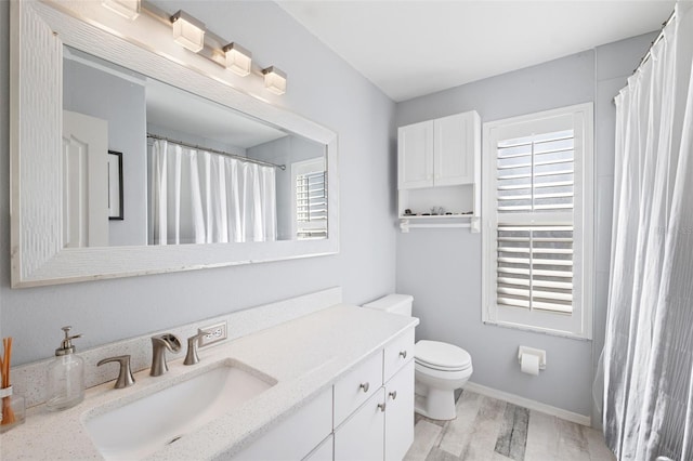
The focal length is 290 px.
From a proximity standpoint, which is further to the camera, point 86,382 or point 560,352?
point 560,352

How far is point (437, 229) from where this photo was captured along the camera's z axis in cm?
257

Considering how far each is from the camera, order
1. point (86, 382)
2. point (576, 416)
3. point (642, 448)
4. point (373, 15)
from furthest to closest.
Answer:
point (576, 416) > point (373, 15) > point (642, 448) > point (86, 382)

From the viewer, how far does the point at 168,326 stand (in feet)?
3.70

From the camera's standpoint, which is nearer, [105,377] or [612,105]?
[105,377]

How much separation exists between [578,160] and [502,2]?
1152mm

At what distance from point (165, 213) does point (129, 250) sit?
18 centimetres

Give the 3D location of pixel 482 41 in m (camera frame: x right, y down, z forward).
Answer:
(0.89, -1.24, 1.92)

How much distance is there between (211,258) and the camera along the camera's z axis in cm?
126

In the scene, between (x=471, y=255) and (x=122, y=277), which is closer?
(x=122, y=277)

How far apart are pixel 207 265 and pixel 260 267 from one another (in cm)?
30

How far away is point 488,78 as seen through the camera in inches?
93.0

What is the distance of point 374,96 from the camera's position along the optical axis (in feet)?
8.09

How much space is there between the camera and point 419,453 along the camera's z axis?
1749 mm

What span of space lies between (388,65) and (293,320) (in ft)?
6.33

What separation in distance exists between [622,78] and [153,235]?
281 cm

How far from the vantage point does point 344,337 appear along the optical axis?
1375 mm

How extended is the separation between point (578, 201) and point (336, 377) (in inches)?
80.9

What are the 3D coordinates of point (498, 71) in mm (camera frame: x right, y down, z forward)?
(1187, -1238, 2283)

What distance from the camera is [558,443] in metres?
1.84

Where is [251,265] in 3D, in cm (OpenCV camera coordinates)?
(-47, 18, 146)

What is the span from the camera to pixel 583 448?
1.79 meters

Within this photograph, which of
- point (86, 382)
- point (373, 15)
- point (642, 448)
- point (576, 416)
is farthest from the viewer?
point (576, 416)
